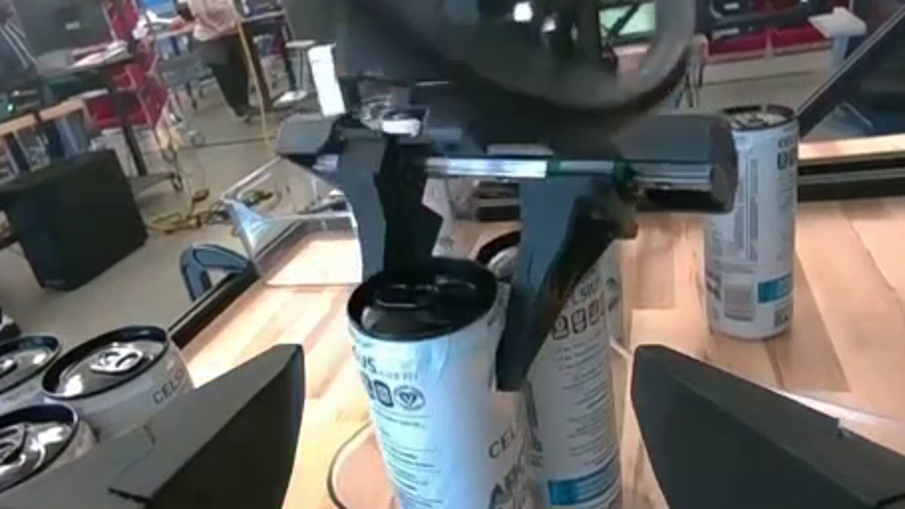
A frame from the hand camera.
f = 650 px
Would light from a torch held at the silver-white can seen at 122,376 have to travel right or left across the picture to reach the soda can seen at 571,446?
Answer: right
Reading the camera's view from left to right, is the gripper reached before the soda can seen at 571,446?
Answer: yes
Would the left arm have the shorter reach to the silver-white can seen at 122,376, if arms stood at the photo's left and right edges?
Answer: yes
